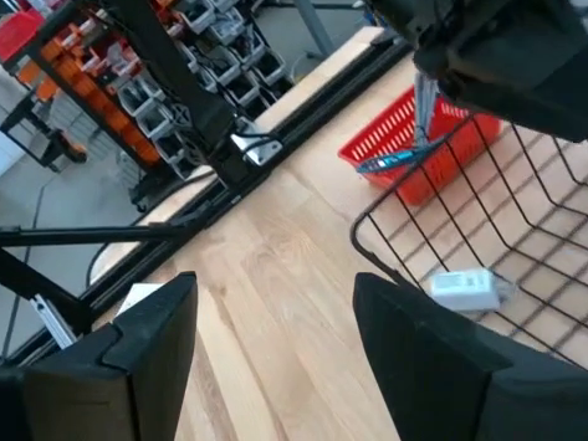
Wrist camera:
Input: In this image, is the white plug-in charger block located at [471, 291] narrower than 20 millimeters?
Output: no
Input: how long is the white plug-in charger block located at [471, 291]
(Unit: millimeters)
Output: 68
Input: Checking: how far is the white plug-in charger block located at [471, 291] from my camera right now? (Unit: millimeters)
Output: 324
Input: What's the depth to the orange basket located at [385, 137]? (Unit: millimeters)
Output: 502
